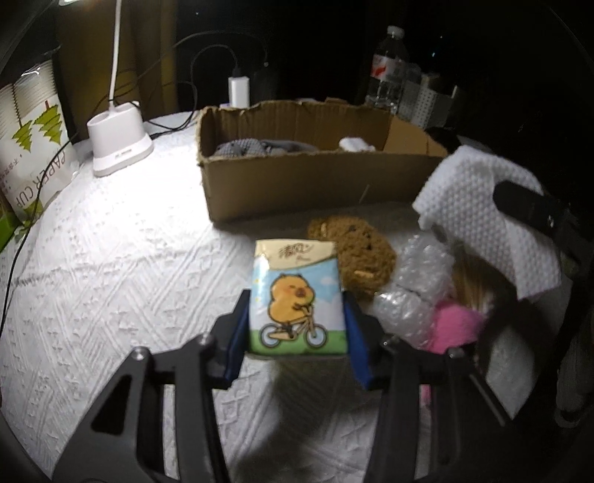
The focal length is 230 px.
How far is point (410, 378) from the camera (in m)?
0.06
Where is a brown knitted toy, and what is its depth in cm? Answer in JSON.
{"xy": [353, 249], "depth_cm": 15.2}
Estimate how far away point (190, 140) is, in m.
0.29
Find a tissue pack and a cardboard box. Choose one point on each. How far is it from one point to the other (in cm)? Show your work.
Tissue pack: pixel (297, 297), depth: about 10.2 cm
Cardboard box: pixel (316, 178), depth: about 17.7 cm
Offset across the image: about 7.7 cm
Depth offset = 17.7 - 10.2 = 7.5 cm
Total distance = sqrt(offset across the image^2 + depth offset^2) = sqrt(7.7^2 + 7.5^2) = 10.7 cm
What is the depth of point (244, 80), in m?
0.28
